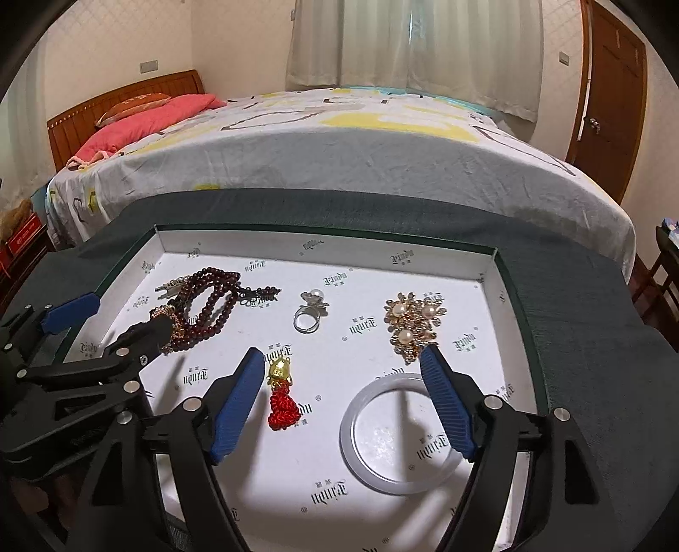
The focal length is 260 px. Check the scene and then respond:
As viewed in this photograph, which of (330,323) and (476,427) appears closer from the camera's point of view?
(476,427)

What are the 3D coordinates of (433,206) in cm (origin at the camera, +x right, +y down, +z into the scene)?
(11.7, -10.2, 31.4)

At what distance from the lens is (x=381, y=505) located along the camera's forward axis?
0.093 m

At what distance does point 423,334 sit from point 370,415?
0.196ft

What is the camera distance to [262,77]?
4.478 feet

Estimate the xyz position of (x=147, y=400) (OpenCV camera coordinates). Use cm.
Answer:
(-7.5, 4.4, 7.2)

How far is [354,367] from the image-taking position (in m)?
0.152

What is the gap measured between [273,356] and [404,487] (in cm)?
11.0

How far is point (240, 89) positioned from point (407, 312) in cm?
211.7

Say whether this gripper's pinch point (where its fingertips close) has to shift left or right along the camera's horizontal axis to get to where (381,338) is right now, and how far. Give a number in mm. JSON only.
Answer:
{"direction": "right", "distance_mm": 24}

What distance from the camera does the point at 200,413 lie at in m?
0.068

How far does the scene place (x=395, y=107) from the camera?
0.606 metres

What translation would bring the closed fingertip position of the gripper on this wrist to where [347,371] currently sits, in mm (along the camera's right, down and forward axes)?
(1, 16, 21)

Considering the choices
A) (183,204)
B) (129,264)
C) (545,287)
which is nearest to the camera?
(129,264)

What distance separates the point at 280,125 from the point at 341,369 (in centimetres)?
41.0

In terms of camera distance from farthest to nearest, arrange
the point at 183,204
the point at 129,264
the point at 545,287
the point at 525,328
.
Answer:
the point at 183,204
the point at 545,287
the point at 129,264
the point at 525,328

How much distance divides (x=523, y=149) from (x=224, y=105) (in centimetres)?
159.3

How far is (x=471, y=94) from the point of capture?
3.642 feet

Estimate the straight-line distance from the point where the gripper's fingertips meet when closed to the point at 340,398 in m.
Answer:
0.029

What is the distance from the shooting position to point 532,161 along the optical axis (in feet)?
0.924

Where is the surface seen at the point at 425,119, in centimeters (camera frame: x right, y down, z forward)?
(16.8, -33.3, 43.2)

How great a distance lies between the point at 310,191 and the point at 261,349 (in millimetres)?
254

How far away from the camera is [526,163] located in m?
0.275

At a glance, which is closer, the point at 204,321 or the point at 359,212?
the point at 204,321

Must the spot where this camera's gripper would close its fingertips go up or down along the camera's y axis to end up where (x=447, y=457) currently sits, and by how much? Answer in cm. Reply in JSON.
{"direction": "down", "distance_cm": 5.6}

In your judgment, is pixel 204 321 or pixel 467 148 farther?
pixel 467 148

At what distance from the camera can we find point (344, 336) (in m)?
0.168
